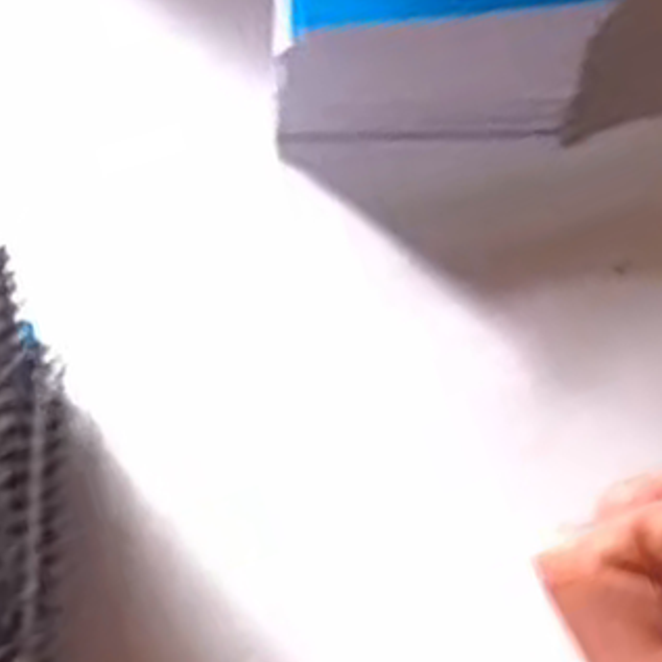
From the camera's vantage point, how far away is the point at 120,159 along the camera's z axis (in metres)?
0.472

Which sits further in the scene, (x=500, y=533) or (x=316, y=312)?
(x=316, y=312)

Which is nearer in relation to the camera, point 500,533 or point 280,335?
point 500,533

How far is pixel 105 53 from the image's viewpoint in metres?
0.502

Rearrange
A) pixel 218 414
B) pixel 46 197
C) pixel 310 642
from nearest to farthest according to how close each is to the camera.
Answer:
pixel 310 642
pixel 218 414
pixel 46 197

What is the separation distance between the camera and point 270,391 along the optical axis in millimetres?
424

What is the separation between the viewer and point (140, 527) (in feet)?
1.319

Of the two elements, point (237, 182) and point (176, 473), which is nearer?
point (176, 473)

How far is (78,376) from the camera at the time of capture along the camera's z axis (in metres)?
0.426

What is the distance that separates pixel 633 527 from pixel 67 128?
0.246m

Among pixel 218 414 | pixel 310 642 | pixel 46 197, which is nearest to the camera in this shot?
pixel 310 642

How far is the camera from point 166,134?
18.81 inches

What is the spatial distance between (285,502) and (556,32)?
141 mm

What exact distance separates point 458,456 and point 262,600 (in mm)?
59

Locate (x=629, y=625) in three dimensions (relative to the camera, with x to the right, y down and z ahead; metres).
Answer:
(0.052, 0.051, 0.289)

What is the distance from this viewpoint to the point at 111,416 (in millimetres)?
420

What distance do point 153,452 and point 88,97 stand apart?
0.417ft

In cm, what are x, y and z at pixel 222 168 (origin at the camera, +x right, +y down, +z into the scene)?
(-3.1, -4.6, 46.8)

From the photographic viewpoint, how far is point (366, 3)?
426mm

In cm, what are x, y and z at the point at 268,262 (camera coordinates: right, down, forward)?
(-1.7, -1.9, 44.8)

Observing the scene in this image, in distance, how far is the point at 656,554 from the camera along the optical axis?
291 millimetres

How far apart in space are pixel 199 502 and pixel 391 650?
6.1 centimetres

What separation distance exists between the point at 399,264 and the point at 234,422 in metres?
0.063
